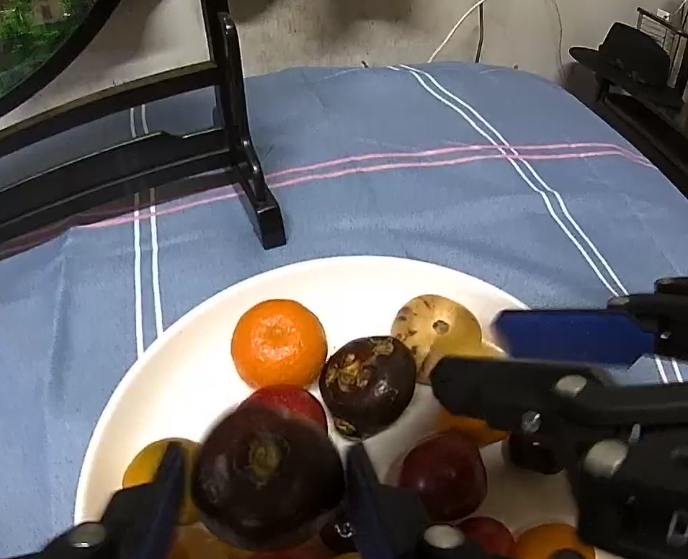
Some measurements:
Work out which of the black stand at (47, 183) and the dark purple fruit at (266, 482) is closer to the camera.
the dark purple fruit
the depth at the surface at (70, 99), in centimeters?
77.5 centimeters
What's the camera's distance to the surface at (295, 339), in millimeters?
195 millimeters
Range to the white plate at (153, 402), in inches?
7.4 inches
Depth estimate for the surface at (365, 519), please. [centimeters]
8.9 centimeters
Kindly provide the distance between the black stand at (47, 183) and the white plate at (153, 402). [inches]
7.8 inches
